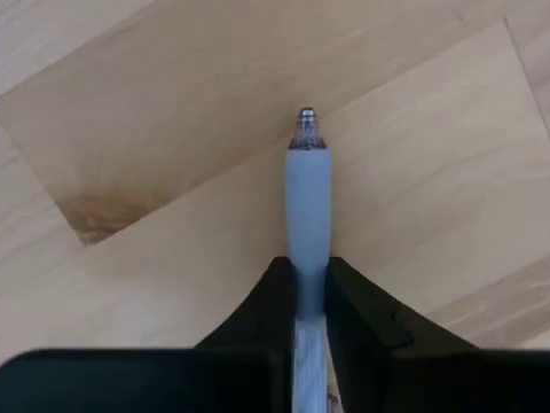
Depth of the pale purple pen at x=305, y=196 from the viewer? I need it in cm. Digits only.
Answer:
9.3
Distance from the pale purple pen at x=305, y=196 to point x=60, y=231? I need it in cm. Digits only.
Answer:
6.9
What's the depth of point x=408, y=176 in this frame? I need it in cm. Digits only.
Answer:
10.2
What's the camera depth reading for point x=268, y=289? I need it in cm. Digits only.
Answer:
8.1
distance from camera to point x=189, y=325? I need it in cm. Digits only.
Answer:
10.9
